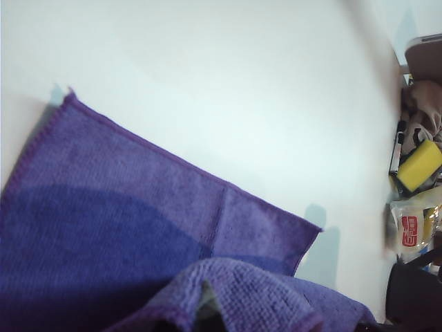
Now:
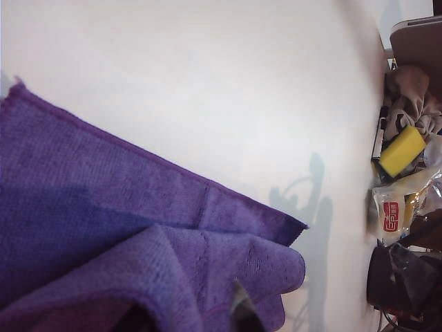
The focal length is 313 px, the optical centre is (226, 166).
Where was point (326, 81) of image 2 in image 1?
[339, 95]
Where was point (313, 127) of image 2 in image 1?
[327, 139]
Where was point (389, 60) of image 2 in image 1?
[406, 76]
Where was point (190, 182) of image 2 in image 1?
[209, 183]
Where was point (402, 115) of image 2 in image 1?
[419, 129]
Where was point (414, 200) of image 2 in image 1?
[433, 215]
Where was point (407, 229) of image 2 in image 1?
[427, 244]
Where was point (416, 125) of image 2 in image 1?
[434, 139]
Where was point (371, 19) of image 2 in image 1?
[385, 37]
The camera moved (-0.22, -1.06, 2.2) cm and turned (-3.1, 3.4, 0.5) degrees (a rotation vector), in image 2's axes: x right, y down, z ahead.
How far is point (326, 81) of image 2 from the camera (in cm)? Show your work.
Same point in image 1: (339, 95)
Lens distortion: small
With the camera's turn undone = (339, 95) rotated by (3.1, -3.4, -0.5) degrees = (319, 78)
Disparity in x = 319 − 326 = -7 px, too small to triangulate
Depth by eye ≈ 43.4 cm
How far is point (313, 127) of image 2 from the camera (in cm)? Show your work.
Same point in image 1: (327, 139)
Lens distortion: small
With the camera's turn undone = (327, 139) rotated by (3.1, -3.4, -0.5) degrees = (307, 122)
Disparity in x = 307 − 313 = -6 px, too small to triangulate
Depth by eye ≈ 41.2 cm
